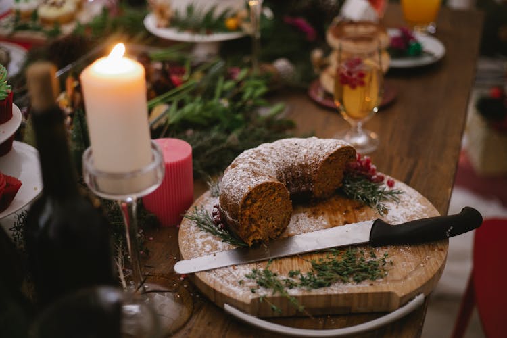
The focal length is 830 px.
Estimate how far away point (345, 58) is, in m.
1.22
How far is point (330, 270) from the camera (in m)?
0.92
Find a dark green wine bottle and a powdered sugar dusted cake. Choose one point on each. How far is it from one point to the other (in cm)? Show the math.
Dark green wine bottle: at (62, 206), depth ≈ 76.0 cm
Powdered sugar dusted cake: at (278, 183), depth ≈ 95.6 cm
Gap in the image plane ≈ 20.4 cm
Depth gap = 95.6 - 76.0 = 19.6 cm
Distance = sqrt(gap in the image plane^2 + depth gap^2) = sqrt(20.4^2 + 19.6^2) = 28.3 cm
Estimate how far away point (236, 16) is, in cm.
151.8
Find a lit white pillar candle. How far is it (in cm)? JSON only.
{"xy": [116, 112], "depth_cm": 77.0}
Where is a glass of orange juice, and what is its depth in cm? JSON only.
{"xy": [358, 88], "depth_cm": 120.1}
